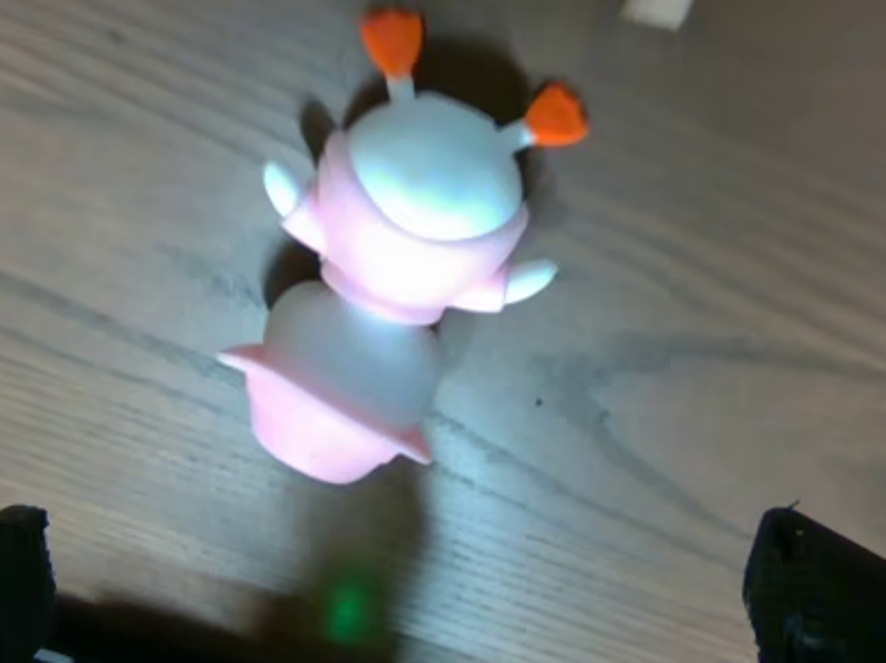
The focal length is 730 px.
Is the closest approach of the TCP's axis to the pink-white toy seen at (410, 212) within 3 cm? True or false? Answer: true
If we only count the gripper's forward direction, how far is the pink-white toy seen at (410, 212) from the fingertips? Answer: 8.9 cm
